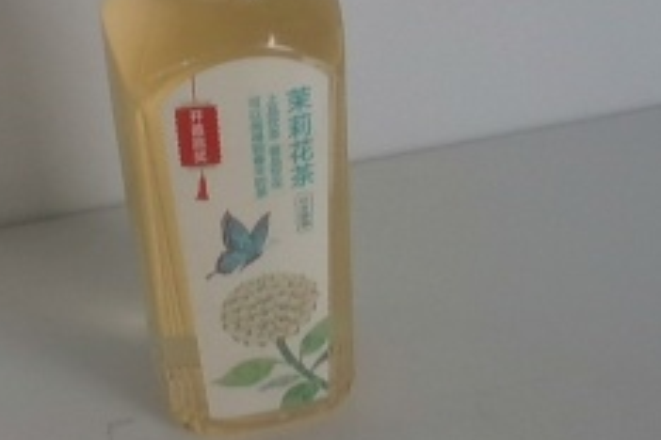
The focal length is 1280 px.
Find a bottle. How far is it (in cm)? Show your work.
Position in the image: (218, 1)
Endpoints: (113, 101), (344, 76)
Span in pixels = √((344 - 113)² + (101 - 76)²) = 232 px
Actual span ≈ 6.0 cm
Depth = focal length · actual span / span in pixels = 1280 · 6.0 / 232 = 33.1 cm
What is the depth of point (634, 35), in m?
0.52
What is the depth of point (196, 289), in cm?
35.8
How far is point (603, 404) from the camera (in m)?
0.40
